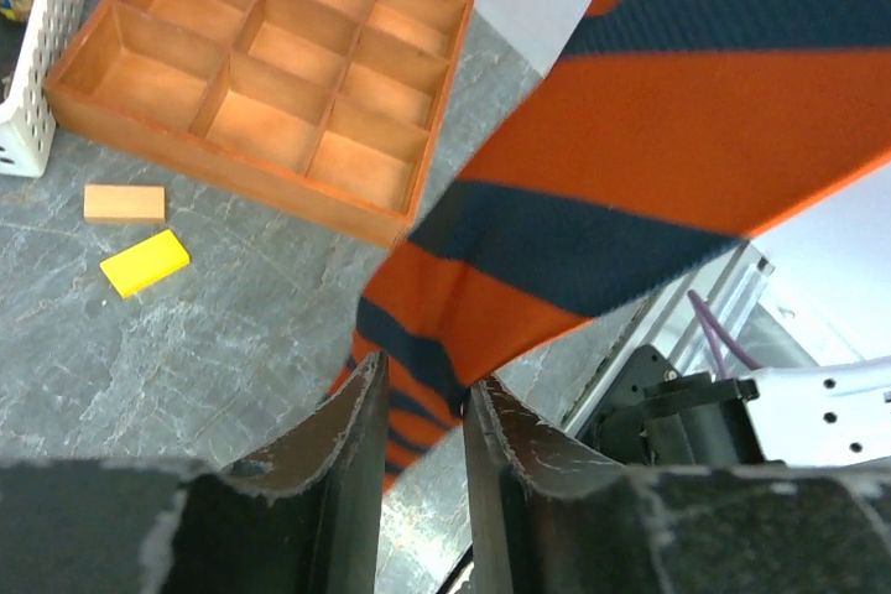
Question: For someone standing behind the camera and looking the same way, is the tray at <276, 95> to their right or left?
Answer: Left

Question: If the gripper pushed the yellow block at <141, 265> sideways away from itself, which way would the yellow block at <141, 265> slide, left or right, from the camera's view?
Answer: Left

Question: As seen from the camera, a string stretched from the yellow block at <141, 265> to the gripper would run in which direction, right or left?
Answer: Right

